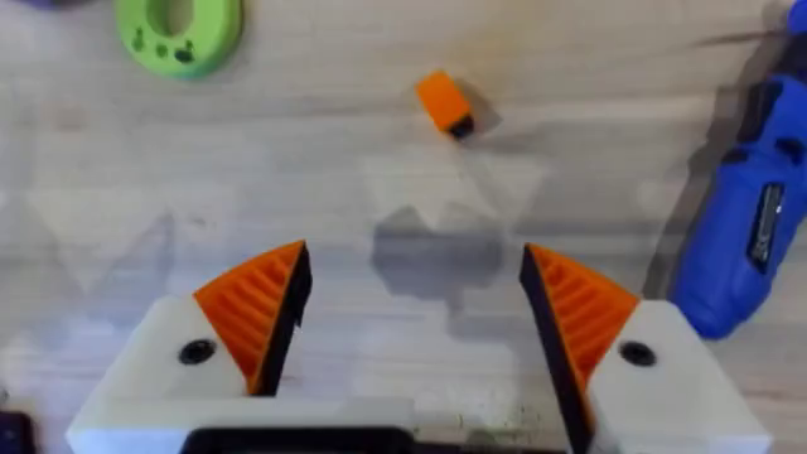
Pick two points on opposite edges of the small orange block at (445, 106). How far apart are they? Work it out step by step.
True size ≈ 2.0 cm
Opposite edges: (431, 116), (463, 95)
Apparent size = √((463 − 431)² + (116 − 95)²) = 38 px
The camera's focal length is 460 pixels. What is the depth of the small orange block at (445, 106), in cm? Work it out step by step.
Distance = focal length × true size ÷ apparent size = 460 × 2.0 ÷ 38 = 24.2 cm
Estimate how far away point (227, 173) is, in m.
0.350
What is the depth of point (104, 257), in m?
0.376
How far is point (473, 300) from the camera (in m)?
0.333
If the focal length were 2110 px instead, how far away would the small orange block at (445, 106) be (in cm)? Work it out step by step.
Distance = focal length × true size ÷ apparent size = 2110 × 2.0 ÷ 38 = 111.1 cm
